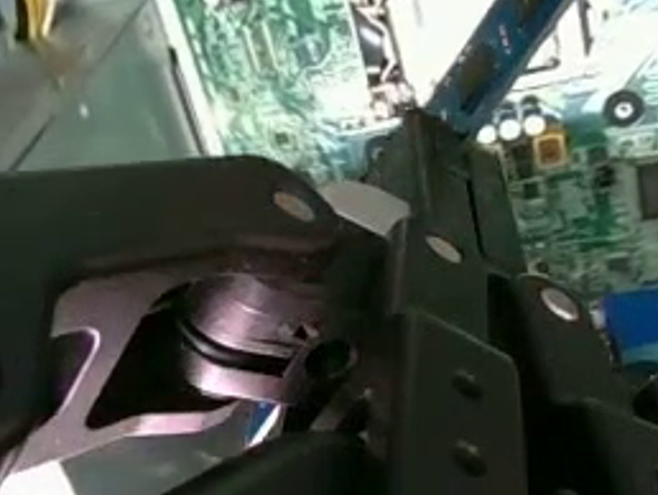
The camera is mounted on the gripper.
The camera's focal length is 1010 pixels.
the CPU socket located at column 442, row 3 depth (from camera)	28.7 cm
depth to point column 429, row 118	16.4 cm
point column 42, row 355 distance from lens	7.9 cm
point column 467, row 386 z-depth	9.4 cm
point column 401, row 220 camera range	12.5 cm
point column 353, row 65 vs point column 641, row 458 farther	Point column 353, row 65
